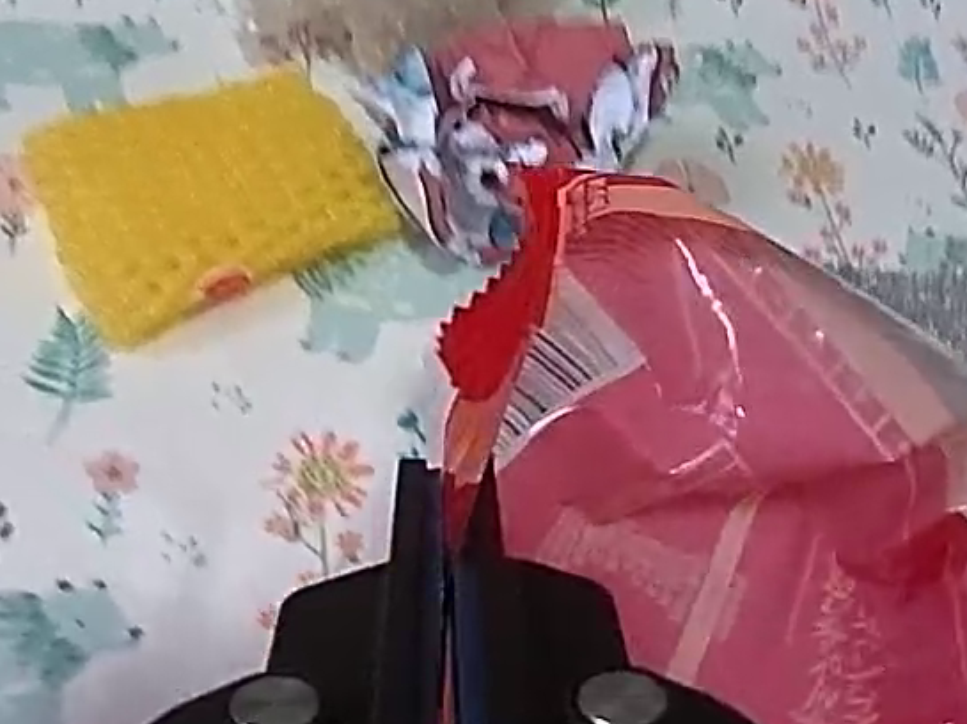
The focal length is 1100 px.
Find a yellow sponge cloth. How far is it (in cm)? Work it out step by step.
Position in the image: (183, 201)
Opposite edges: (57, 248), (348, 123)
Apparent size = sqrt((348 - 57)^2 + (248 - 123)^2) = 317 px
Actual size: about 7.6 cm
Distance = focal length * actual size / apparent size = 1100 * 7.6 / 317 = 26.4 cm
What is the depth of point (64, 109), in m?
0.276
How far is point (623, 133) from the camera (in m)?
0.247
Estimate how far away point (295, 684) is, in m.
0.081
